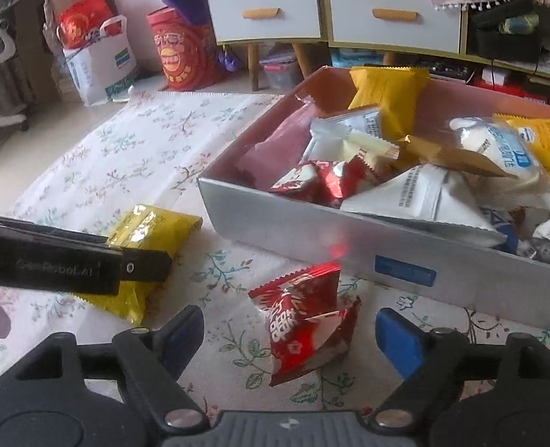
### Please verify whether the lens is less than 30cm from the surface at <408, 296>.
Yes.

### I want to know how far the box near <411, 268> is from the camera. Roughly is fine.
17cm.

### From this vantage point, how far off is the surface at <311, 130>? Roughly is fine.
24cm.

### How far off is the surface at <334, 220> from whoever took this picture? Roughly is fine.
17cm.

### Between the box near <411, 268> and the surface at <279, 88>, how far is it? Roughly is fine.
112cm.

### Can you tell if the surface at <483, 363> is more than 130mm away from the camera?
No.

